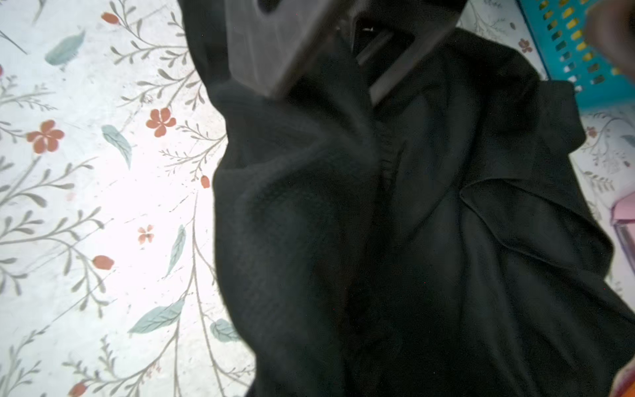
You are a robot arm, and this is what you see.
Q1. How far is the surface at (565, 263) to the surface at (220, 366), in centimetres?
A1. about 25.4 cm

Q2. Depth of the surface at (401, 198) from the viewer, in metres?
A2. about 0.159 m

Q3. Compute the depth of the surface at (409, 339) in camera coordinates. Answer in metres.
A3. about 0.147 m

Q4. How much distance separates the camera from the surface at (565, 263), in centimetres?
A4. about 16.6 cm

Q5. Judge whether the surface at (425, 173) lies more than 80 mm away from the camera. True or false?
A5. true

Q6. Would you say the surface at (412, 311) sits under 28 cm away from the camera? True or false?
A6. true

